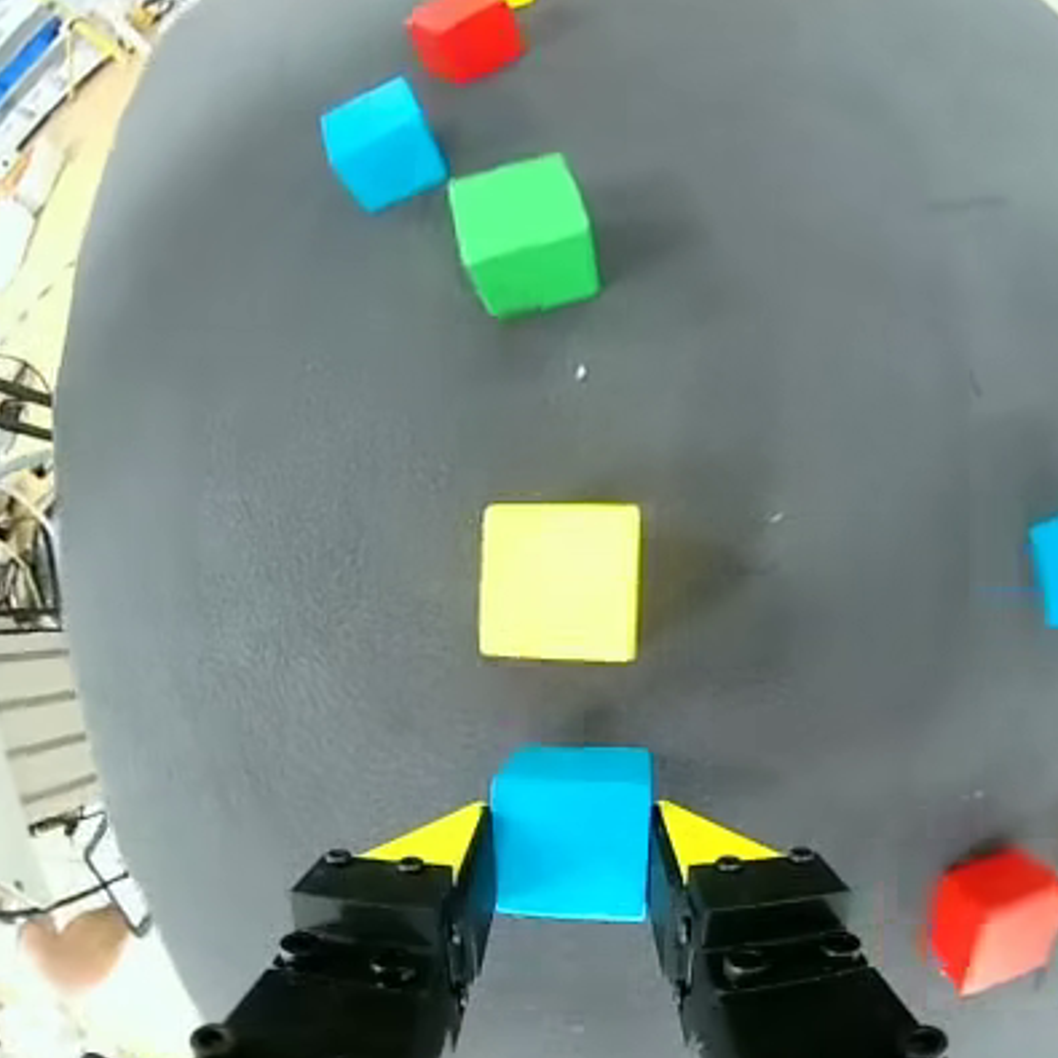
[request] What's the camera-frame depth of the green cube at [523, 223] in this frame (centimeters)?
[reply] The depth of the green cube at [523, 223] is 10.9 centimeters.
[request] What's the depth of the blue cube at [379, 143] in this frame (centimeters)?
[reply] The depth of the blue cube at [379, 143] is 11.5 centimeters.
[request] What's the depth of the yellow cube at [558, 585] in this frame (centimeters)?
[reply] The depth of the yellow cube at [558, 585] is 10.8 centimeters.
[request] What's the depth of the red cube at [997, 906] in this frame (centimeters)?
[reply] The depth of the red cube at [997, 906] is 10.2 centimeters.
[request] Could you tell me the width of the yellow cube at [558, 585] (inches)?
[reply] The width across the yellow cube at [558, 585] works out to 1.2 inches.
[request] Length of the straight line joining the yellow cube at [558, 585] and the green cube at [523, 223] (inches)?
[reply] The distance from the yellow cube at [558, 585] to the green cube at [523, 223] is 3.3 inches.
